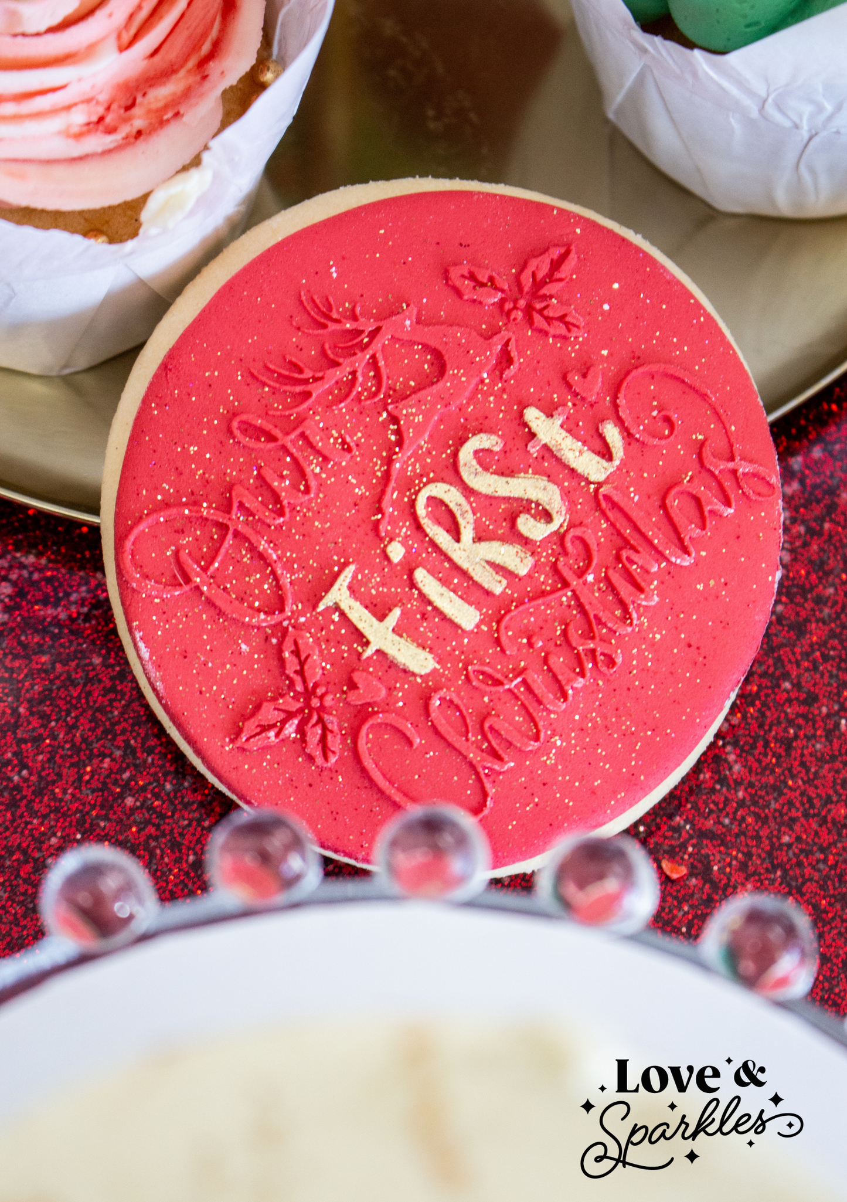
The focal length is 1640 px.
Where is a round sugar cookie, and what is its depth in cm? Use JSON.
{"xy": [440, 517], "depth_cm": 19.2}
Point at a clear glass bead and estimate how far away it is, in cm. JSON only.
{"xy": [602, 882], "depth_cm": 13.3}
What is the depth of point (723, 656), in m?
0.20
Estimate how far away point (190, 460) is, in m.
0.19
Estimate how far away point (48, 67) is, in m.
0.19
